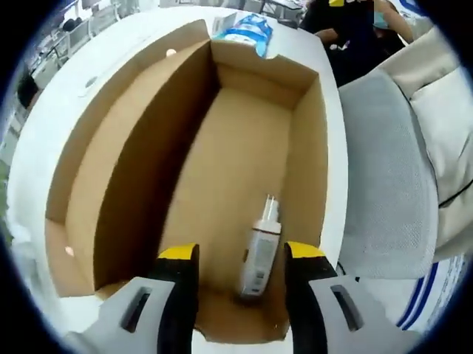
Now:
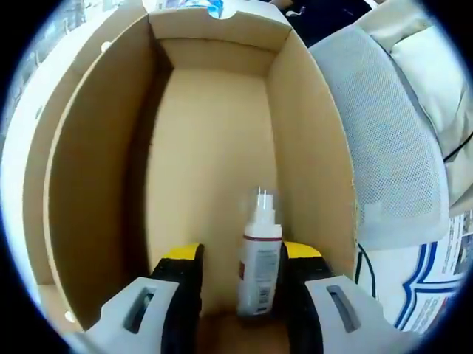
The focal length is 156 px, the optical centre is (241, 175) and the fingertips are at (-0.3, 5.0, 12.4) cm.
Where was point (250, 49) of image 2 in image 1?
[283, 86]
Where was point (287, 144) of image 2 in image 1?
[295, 167]
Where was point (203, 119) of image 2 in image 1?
[237, 135]
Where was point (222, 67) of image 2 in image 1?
[260, 95]
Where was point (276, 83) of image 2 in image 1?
[298, 118]
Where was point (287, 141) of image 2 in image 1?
[295, 164]
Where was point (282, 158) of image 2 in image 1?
[289, 177]
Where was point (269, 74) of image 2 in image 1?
[295, 108]
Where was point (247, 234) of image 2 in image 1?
[255, 227]
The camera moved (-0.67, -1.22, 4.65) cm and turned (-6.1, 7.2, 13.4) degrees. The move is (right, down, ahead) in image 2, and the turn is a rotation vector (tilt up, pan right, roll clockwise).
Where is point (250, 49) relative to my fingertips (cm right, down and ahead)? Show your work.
Match in image 1: (283, 86)
Lens distortion: too large to triangulate
Depth ≈ 13.5 cm
Right of the camera ≈ 0.9 cm
Down from the camera ≈ -14.6 cm
From the fingertips = (right, down, depth) − fingertips = (0.9, -14.6, 13.5) − (-0.3, 5.0, 12.4) = (1.2, -19.6, 1.1) cm
Between the fingers? no
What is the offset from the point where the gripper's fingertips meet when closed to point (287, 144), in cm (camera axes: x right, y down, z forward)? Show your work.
Match in image 1: (295, 167)
Lens distortion: small
Corrected for the turn = (295, 167) rotated by (6.1, -7.2, -13.4) degrees = (270, 141)
Disparity in x = 270 − 287 = -17 px
Pixels from centre = 270 − 241 = 29 px
Depth = (focal length × move right − pixels from centre × move ahead) / disparity = (156 × (-0.67) − 29 × 4.65) / (-17) = (-104.52 − 134.85) / (-17) = -239.37 / (-17) = 14.1 cm
Right of the camera ≈ 4.3 cm
Down from the camera ≈ -2.9 cm
From the fingertips = (right, down, depth) − fingertips = (4.3, -2.9, 14.1) − (-0.3, 5.0, 12.4) = (4.6, -7.9, 1.7) cm
Between the fingers? no
